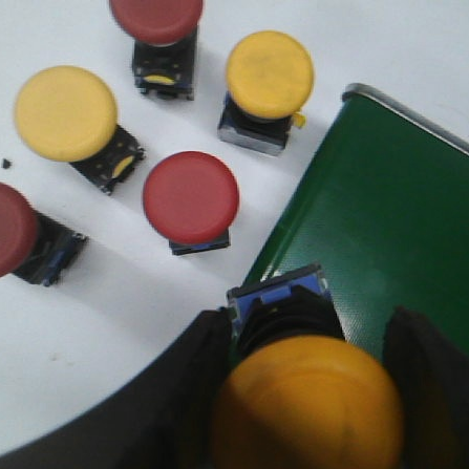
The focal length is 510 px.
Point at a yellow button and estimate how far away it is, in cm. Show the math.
Pixel: (64, 107)
Edge pixels: (65, 66), (65, 161)
Size in the image = 161 - 66 = 95 px
Physical size ~ 3.8 cm
Depth = focal length * physical size / size in the image = 510 * 3.8 / 95 = 20.4 cm
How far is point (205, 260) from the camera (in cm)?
27.9
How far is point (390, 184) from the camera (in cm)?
22.8
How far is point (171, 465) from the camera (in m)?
0.079
